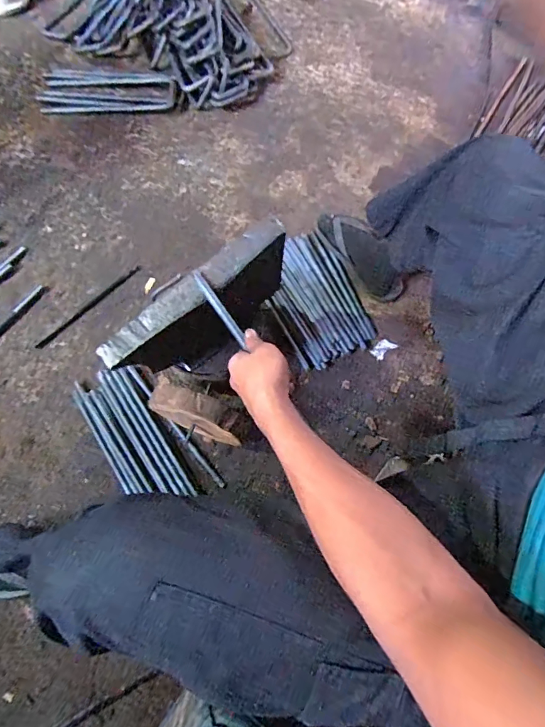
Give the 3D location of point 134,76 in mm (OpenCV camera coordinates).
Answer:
(-398, -824, 1249)

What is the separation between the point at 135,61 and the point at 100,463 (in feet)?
3.831

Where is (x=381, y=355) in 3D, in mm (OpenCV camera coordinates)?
(241, -17, 961)

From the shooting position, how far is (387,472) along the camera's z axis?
2.806ft

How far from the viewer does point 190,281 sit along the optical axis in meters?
0.583

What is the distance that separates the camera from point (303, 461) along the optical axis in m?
0.373

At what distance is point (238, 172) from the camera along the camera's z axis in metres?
1.133

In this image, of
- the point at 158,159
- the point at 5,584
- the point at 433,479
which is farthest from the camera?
the point at 158,159

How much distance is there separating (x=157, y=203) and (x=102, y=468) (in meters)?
0.651

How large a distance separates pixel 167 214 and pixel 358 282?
495mm

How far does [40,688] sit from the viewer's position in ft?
2.299

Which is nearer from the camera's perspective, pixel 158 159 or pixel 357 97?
pixel 158 159

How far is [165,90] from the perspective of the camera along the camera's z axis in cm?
122.7

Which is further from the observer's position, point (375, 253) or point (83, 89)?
point (83, 89)

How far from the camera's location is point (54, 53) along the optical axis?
50.45 inches

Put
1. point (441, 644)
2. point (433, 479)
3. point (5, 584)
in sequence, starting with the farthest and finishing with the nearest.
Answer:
point (433, 479) > point (5, 584) > point (441, 644)

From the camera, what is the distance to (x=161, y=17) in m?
1.205

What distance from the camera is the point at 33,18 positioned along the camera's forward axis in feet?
4.331

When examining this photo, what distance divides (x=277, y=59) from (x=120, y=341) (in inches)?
47.55

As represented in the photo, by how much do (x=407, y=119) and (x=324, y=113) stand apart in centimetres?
23.9

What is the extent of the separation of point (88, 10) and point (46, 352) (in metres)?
1.159

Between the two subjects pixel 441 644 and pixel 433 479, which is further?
pixel 433 479

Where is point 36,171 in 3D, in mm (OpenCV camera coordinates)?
(-600, -490, 1106)
